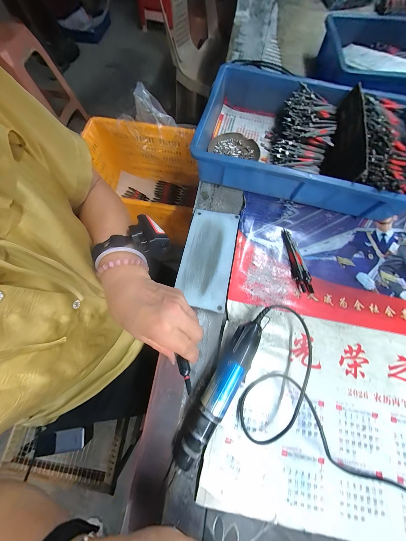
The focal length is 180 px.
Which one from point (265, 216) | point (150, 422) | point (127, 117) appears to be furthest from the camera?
point (127, 117)

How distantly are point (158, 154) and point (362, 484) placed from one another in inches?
40.72

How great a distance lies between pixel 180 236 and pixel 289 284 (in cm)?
51.8

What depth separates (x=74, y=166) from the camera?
23.3cm

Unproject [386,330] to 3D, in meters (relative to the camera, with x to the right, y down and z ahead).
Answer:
(0.323, 0.105, 0.318)

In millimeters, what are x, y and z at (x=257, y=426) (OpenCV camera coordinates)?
(82, 234, 270)

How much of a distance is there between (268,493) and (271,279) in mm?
305

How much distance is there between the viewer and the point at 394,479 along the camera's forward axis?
25.5 centimetres

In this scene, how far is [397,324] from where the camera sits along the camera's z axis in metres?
0.322

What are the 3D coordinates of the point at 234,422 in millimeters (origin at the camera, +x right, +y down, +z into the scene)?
(47, 225, 267)

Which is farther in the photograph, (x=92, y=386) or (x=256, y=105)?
(x=256, y=105)

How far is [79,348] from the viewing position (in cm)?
23.8

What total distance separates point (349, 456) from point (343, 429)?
3.1 cm

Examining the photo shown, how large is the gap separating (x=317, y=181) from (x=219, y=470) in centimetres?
47.5

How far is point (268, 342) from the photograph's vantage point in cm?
30.8

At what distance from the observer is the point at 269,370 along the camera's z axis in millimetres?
294

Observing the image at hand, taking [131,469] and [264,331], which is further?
[131,469]

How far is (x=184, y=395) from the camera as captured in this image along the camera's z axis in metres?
0.278

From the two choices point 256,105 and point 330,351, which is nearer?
point 330,351

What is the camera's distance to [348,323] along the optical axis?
320 millimetres

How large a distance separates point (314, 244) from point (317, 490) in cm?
38.4

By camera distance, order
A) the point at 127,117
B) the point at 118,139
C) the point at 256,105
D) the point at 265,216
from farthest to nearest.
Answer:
the point at 118,139, the point at 127,117, the point at 256,105, the point at 265,216

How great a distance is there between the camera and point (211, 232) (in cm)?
35.8
